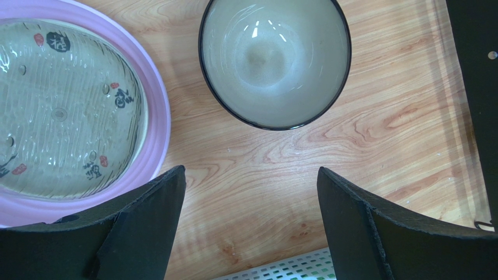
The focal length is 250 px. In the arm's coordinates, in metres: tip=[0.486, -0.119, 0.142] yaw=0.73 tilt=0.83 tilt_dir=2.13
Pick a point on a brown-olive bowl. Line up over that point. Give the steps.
Brown-olive bowl: at (274, 58)
Spot straight below the gripper: (230, 152)
Error right in the image ~ 0.043 m
Error up in the image ~ 0.098 m
Image right, in the arm's axes = (cos(yaw), sin(yaw)) = (cos(0.73), sin(0.73)) = (0.745, 0.667)
Image up, in the arm's axes = (-sin(yaw), cos(yaw)) = (-0.667, 0.745)
Move = error right * image right + error up * image up = 0.043 * (0.745, 0.667) + 0.098 * (-0.667, 0.745) = (-0.033, 0.102) m
Target = tip + move = (0.486, -0.119) + (-0.033, 0.102) = (0.453, -0.017) m
Distance to move = sqrt((-0.033)**2 + 0.102**2) = 0.107 m
Already lined up (within 0.02 m)? 0.107 >= 0.02, so no
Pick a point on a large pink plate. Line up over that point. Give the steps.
Large pink plate: at (156, 116)
Spot straight below the gripper: (230, 152)
Error right in the image ~ -0.070 m
Error up in the image ~ 0.036 m
Image right, in the arm's axes = (cos(yaw), sin(yaw)) = (cos(0.73), sin(0.73)) = (0.745, 0.667)
Image up, in the arm's axes = (-sin(yaw), cos(yaw)) = (-0.667, 0.745)
Move = error right * image right + error up * image up = -0.070 * (0.745, 0.667) + 0.036 * (-0.667, 0.745) = (-0.076, -0.020) m
Target = tip + move = (0.486, -0.119) + (-0.076, -0.020) = (0.410, -0.139) m
Distance to move = sqrt((-0.076)**2 + (-0.020)**2) = 0.079 m
Already lined up (within 0.02 m)? 0.079 >= 0.02, so no
